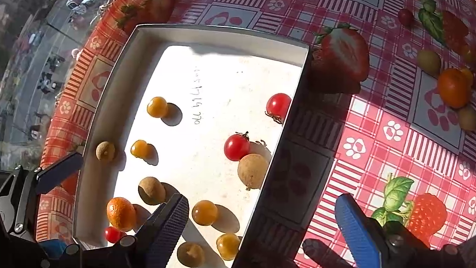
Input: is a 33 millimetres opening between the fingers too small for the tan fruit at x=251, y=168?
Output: no
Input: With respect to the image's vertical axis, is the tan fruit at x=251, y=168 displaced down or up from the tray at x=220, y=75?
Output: down
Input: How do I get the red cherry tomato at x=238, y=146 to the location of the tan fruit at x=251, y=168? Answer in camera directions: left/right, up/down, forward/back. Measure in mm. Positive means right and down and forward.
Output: 11, 16, -9
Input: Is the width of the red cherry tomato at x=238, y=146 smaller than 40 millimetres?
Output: yes
